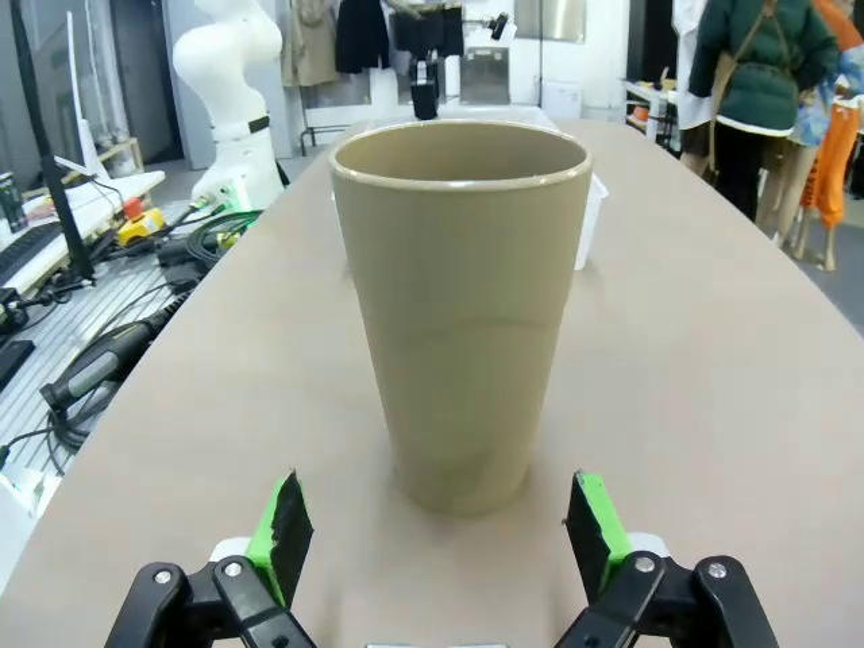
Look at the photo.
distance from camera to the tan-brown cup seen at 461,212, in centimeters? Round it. Around 12cm.
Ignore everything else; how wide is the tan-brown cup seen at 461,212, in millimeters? Maybe 70mm.
